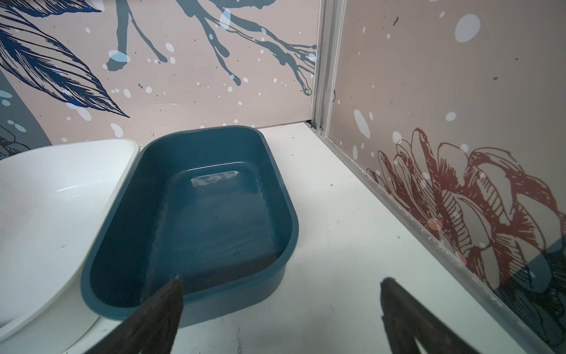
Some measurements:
estimated depth of point [72, 238] (centimetres): 23.0
depth diff point [97, 22] - point [57, 153] (centimetres): 6.2
point [259, 275] vs point [127, 199] farther: point [127, 199]
point [374, 295] camera distance (centimetres): 19.1
point [289, 148] depth value (centimetres): 39.6
